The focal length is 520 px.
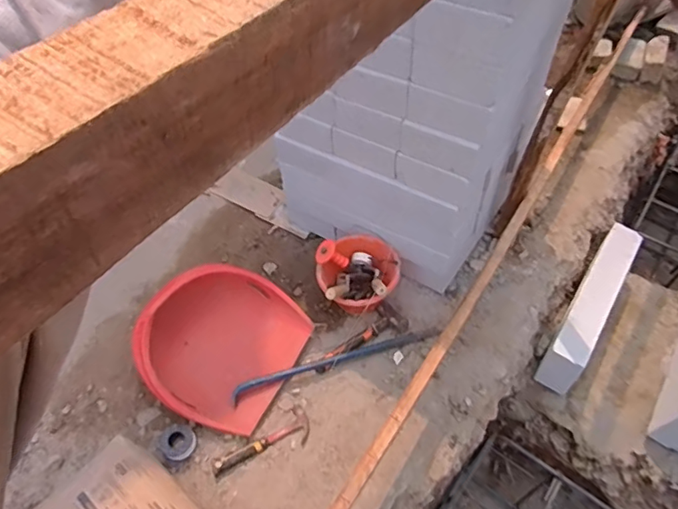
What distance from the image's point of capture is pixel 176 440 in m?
1.401

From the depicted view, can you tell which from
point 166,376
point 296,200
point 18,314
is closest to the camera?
point 18,314

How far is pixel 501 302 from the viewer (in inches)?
65.01

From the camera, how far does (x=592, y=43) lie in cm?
125.2

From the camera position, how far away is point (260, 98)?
0.665 ft

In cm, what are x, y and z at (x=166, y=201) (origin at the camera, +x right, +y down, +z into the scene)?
(-6.2, -1.9, 18.6)

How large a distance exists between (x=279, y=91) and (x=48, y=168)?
101 millimetres

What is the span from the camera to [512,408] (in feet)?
5.790

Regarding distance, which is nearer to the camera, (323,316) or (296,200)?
(323,316)

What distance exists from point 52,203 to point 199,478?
55.83 inches

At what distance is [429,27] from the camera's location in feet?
3.594

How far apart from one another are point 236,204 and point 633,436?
5.082ft

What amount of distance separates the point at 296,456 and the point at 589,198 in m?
1.435

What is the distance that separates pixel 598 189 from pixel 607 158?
0.166m

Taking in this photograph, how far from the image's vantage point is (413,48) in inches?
45.19

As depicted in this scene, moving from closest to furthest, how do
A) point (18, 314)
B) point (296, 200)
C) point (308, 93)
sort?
point (18, 314) < point (308, 93) < point (296, 200)

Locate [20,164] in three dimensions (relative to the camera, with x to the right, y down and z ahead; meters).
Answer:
(-0.079, -0.022, 0.130)

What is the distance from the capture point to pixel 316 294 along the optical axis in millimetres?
1735

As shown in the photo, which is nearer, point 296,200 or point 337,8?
point 337,8

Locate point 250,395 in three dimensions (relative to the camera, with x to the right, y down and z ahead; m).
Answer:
(-0.253, 0.404, 1.490)

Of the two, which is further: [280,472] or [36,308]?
[280,472]

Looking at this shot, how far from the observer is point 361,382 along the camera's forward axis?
155.2 centimetres

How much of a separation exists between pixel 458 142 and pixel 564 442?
1146 mm
